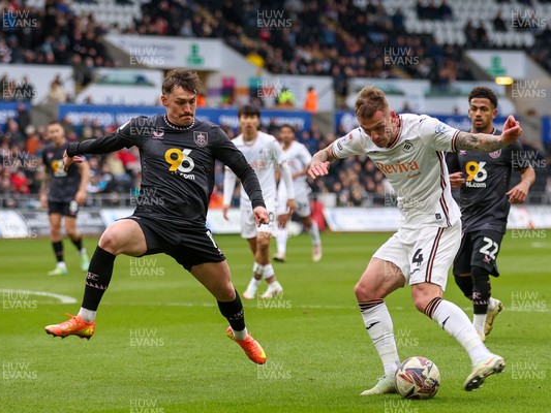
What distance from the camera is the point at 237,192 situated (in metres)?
35.9

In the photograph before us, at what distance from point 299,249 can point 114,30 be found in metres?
17.8

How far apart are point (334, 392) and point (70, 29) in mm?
33717

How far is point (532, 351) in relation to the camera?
1020cm

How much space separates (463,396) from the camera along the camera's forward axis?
7827mm

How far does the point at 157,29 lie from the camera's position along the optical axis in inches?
1713

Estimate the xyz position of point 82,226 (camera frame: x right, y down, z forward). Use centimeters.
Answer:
(-588, 61, 3235)

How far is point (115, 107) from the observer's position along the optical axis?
3657 centimetres

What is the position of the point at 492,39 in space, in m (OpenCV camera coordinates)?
(11.40, -8.77, 55.71)

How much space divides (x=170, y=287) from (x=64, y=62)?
2291 cm

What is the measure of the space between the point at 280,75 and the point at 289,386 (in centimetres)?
3672

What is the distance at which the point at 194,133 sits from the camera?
8.88 meters

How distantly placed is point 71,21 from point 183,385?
3304cm

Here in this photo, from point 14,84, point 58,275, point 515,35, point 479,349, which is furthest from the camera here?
point 515,35

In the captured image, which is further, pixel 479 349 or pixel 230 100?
pixel 230 100

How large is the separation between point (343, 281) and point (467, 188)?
24.0 ft

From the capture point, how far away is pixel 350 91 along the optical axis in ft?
149

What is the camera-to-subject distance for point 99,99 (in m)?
38.4

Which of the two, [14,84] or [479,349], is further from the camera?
[14,84]

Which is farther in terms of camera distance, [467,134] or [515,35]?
[515,35]

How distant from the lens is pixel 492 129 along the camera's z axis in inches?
434

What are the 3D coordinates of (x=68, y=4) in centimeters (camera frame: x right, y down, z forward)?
(-818, -800, 4208)

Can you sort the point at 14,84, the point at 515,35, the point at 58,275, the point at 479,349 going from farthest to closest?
the point at 515,35 > the point at 14,84 > the point at 58,275 > the point at 479,349
